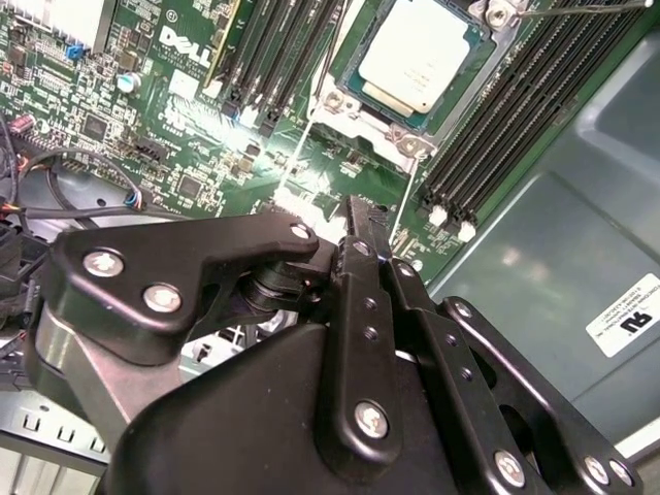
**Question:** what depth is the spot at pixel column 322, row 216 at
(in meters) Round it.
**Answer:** about 0.25 meters

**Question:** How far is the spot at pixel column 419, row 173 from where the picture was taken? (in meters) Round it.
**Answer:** about 0.23 meters

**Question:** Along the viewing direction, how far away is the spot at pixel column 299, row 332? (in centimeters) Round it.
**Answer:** about 8 centimeters

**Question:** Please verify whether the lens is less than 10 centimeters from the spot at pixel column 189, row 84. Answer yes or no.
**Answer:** no

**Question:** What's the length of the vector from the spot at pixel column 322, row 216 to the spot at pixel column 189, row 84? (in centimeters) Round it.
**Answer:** about 10 centimeters

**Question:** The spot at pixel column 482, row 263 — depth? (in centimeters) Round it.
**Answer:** about 23 centimeters

